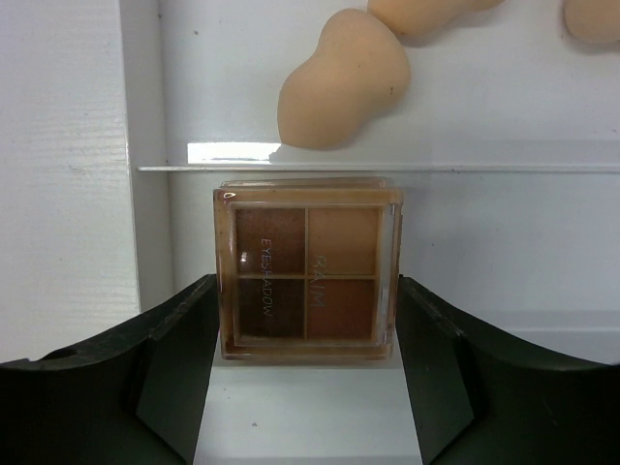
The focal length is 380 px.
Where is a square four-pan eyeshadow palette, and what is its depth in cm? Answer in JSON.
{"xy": [308, 266], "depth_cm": 14.0}
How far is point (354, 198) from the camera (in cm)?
13.6
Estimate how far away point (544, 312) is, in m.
0.183
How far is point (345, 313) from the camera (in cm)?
14.3
